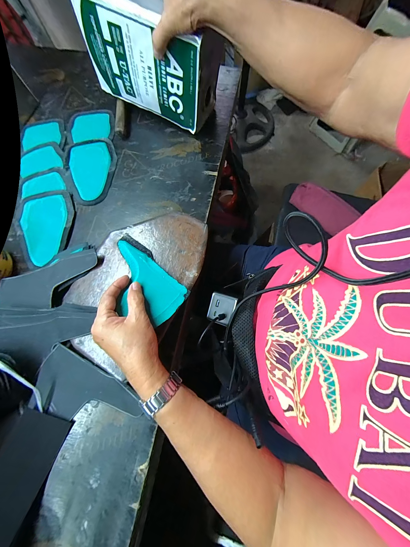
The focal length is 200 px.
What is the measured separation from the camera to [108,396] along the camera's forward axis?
288 mm

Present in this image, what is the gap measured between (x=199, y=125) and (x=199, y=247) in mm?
299

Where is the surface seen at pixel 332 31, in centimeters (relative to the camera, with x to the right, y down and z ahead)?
(14.9, -28.4, 23.5)

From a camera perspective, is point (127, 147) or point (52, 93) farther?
point (52, 93)

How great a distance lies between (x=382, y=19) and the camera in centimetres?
85.3

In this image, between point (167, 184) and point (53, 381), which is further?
point (167, 184)

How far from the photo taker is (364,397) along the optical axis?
14.0 centimetres

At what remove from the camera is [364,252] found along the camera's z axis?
6.67 inches

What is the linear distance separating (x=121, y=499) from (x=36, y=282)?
324 mm

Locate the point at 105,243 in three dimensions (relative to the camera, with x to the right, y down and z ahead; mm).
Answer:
(-171, -51, 345)

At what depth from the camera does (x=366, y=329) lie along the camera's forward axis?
0.16 meters

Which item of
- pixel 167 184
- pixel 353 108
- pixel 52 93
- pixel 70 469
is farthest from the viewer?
pixel 52 93

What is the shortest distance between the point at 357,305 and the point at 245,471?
20.4 centimetres

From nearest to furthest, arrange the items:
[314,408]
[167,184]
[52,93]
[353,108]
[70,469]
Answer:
[314,408]
[353,108]
[70,469]
[167,184]
[52,93]

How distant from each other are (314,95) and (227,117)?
9.51 inches

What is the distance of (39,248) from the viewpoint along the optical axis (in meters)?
0.36

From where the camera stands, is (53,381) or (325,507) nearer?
(325,507)

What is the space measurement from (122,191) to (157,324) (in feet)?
0.93

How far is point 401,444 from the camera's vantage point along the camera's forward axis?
124mm

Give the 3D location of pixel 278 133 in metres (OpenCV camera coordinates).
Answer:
(0.495, -0.939, 1.341)

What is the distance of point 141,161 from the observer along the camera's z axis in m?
0.42

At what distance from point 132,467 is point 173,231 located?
34.0 centimetres

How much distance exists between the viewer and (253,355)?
29.2 centimetres
